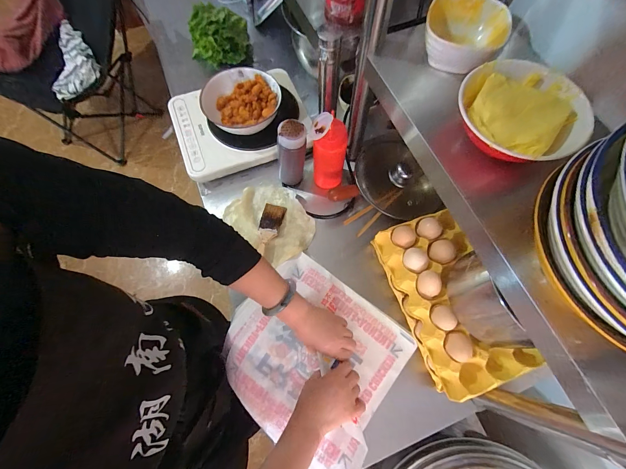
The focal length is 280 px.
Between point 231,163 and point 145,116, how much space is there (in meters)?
1.276

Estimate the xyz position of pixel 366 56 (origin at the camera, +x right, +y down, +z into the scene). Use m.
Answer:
(0.080, -0.268, 0.417)

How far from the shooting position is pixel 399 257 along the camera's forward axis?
19.40 inches

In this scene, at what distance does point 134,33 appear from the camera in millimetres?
1590

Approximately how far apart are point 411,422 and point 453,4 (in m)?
0.660

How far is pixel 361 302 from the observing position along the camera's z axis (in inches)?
21.16

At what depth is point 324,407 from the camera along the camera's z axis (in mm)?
397

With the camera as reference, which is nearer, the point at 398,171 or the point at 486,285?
the point at 486,285

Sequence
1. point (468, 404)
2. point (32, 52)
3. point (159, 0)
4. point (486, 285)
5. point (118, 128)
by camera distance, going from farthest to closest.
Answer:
1. point (118, 128)
2. point (32, 52)
3. point (159, 0)
4. point (468, 404)
5. point (486, 285)

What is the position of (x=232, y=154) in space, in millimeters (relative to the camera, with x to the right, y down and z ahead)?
(-181, -180, 623)

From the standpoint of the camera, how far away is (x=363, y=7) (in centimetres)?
40.8

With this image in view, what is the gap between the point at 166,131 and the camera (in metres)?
1.565

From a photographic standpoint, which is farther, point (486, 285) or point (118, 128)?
point (118, 128)

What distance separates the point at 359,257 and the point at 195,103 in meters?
0.541

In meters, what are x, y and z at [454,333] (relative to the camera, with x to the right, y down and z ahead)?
(0.232, 0.162, 0.454)

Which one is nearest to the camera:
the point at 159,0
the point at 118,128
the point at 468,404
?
the point at 468,404

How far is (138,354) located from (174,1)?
4.483 feet

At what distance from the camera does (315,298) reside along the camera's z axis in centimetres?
52.5

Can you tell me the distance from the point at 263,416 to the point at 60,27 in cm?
181.0

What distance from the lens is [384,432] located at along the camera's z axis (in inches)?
19.13

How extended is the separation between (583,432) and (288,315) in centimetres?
36.7

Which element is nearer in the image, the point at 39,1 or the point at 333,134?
the point at 333,134

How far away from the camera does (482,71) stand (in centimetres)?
33.8
